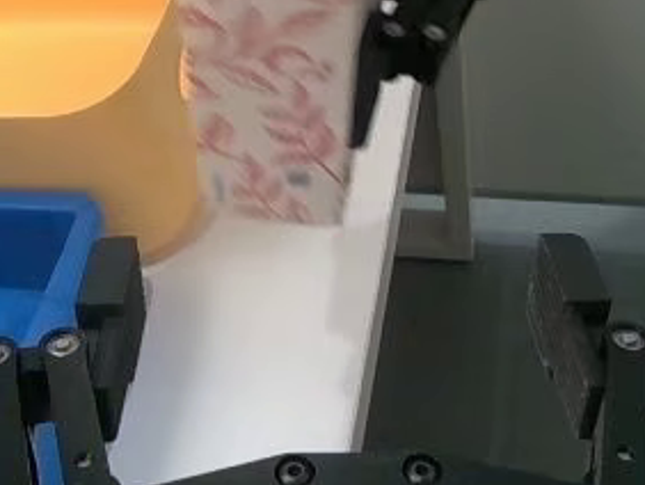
### how far away is the spot at [454, 332] from the camera in this shot
Answer in a sentence.
The spot at [454, 332] appears at a camera distance of 124 centimeters.

### how far away is the spot at [35, 245] from the camera in this shot
Answer in a sentence.
The spot at [35, 245] appears at a camera distance of 43 centimeters.

### how far away is the spot at [24, 417] from the camera in this shot
Answer in a sentence.
The spot at [24, 417] appears at a camera distance of 15 centimeters.

### how far away is the spot at [536, 216] from the camera in this shot
Answer in a sentence.
The spot at [536, 216] appears at a camera distance of 134 centimeters.

### how far away is the spot at [332, 168] from the camera in this shot
Answer in a sentence.
The spot at [332, 168] appears at a camera distance of 24 centimeters.

### how far away is the spot at [481, 229] from the camera in this shot
Answer in a sentence.
The spot at [481, 229] appears at a camera distance of 133 centimeters.

### i need the depth for the spot at [513, 28]
Answer in a sentence.
Looking through the camera, the spot at [513, 28] is about 97 centimeters away.

### How far is the spot at [332, 168] from the spot at [513, 28]? Answer in a sentence.
In the real scene, the spot at [332, 168] and the spot at [513, 28] are separated by 79 centimeters, point to point.

